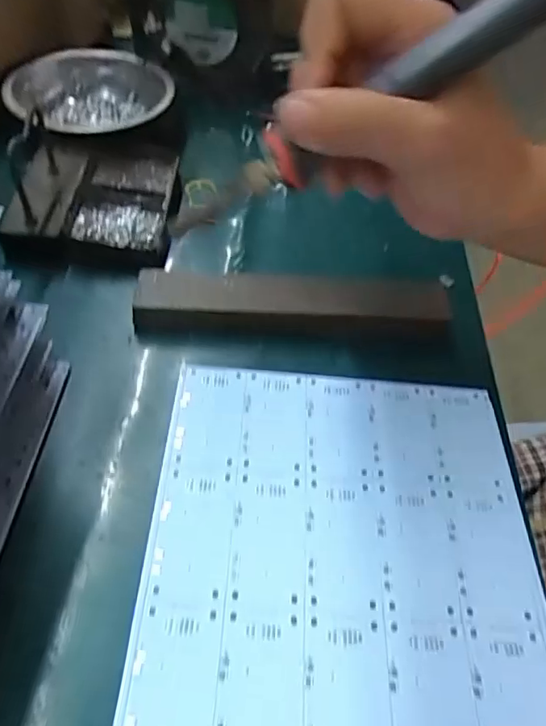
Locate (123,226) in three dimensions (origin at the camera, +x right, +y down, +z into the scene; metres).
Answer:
(-0.100, -0.092, 0.367)

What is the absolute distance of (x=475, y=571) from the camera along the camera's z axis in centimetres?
23.3

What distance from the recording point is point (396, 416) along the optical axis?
28.3 centimetres

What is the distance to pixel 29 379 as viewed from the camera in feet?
0.96

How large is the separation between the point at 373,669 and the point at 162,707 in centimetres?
7.9

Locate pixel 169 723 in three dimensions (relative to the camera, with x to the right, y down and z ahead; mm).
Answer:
(-37, 128, 191)

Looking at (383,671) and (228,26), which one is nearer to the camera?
(383,671)

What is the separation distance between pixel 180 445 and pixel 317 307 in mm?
122

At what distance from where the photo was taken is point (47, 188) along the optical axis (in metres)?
0.37

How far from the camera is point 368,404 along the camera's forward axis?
285mm

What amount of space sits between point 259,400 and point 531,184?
0.16 meters

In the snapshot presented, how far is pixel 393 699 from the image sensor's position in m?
0.20

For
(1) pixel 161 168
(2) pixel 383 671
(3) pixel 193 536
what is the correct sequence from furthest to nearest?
(1) pixel 161 168
(3) pixel 193 536
(2) pixel 383 671

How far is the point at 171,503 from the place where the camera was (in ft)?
0.80

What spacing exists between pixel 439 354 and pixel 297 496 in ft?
0.49

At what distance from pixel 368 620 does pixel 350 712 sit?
0.108ft

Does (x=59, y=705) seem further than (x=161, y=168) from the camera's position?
No

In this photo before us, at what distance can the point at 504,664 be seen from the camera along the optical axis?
8.31 inches

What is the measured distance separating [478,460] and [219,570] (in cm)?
13.5

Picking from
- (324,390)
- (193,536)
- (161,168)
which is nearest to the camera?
(193,536)

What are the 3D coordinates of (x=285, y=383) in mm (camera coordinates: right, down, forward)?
(6, 11, 289)

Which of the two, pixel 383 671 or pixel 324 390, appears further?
pixel 324 390

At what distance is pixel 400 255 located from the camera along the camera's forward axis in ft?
1.30
